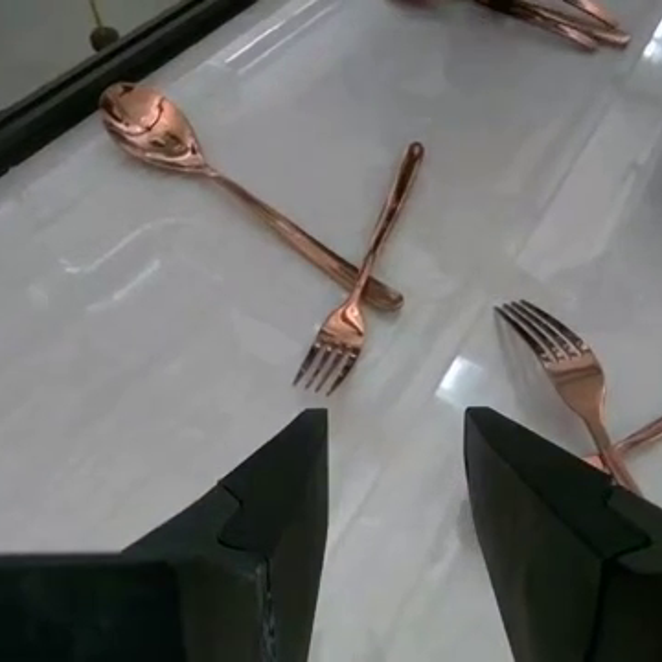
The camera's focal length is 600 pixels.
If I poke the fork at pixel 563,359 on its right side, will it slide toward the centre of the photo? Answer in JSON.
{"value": "yes"}
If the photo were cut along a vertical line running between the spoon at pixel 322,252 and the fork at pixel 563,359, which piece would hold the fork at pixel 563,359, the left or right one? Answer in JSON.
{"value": "right"}
